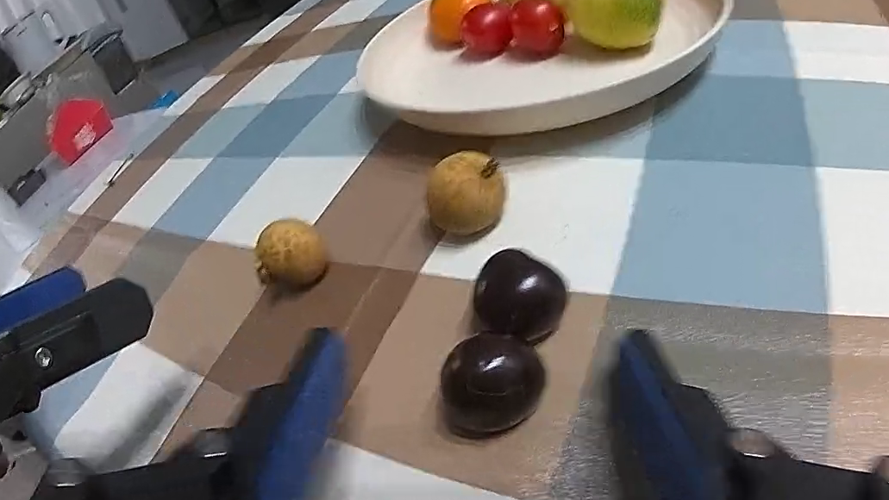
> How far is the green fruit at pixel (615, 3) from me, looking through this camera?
around 22.6 cm
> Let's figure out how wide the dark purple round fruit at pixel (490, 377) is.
around 2.5 cm
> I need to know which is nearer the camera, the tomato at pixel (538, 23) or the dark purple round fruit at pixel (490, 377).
the dark purple round fruit
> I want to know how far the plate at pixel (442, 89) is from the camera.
around 27.4 cm
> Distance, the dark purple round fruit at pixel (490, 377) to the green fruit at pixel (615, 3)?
around 18.1 cm
